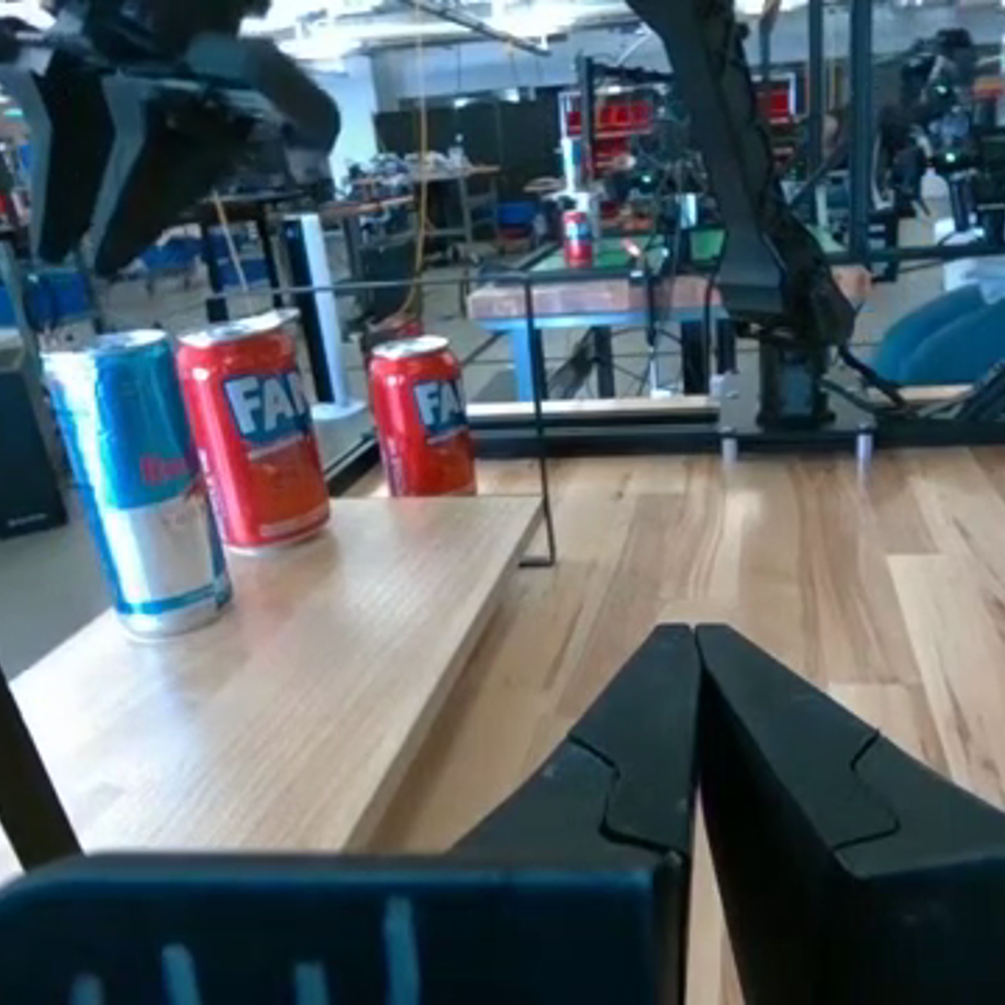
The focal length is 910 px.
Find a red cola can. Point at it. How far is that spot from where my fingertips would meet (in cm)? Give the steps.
Where the fingertips would meet: at (698, 669), depth: about 11.0 cm
Red cola can: at (420, 403), depth: about 63.8 cm
Forward = object depth - fingertip depth = 63.8 - 11.0 = 52.8 cm
Right of the fingertips: about -14.7 cm
Down from the fingertips: about -9.5 cm
Straight-line distance = sqrt(forward^2 + right^2 + down^2) = sqrt(52.8^2 + (-14.7)^2 + (-9.5)^2) = 55.6 cm
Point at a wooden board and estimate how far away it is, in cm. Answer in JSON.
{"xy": [233, 735], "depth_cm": 34.4}
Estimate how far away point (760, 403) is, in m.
0.775
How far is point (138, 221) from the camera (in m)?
0.371
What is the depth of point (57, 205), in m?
0.380
